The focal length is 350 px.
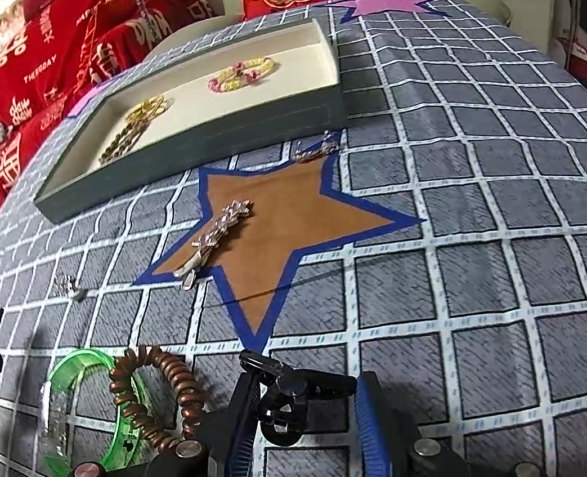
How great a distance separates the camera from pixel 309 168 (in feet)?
0.706

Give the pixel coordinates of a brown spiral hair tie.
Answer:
[160, 396]

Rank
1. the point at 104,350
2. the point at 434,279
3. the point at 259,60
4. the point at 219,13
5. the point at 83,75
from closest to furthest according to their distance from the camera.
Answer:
1. the point at 434,279
2. the point at 104,350
3. the point at 259,60
4. the point at 83,75
5. the point at 219,13

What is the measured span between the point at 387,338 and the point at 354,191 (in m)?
0.089

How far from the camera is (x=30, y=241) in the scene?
0.292m

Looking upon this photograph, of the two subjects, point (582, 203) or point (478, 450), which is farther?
point (582, 203)

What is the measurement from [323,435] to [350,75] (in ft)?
0.942

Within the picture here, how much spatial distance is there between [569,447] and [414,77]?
281 mm

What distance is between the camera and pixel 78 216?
27.6 centimetres

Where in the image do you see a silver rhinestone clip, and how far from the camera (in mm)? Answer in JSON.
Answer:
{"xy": [216, 239], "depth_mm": 192}

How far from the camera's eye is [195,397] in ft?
0.423

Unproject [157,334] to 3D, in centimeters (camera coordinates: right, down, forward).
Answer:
(-7.3, 4.9, 16.9)

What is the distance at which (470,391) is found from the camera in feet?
0.364

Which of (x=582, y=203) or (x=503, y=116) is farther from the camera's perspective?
(x=503, y=116)

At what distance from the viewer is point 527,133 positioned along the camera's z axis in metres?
0.192

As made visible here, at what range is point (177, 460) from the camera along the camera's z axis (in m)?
0.062

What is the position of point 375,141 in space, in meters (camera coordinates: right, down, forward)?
(0.052, -0.064, 0.216)

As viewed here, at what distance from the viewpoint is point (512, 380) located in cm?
10.8

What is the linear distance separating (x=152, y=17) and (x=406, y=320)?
1378 mm
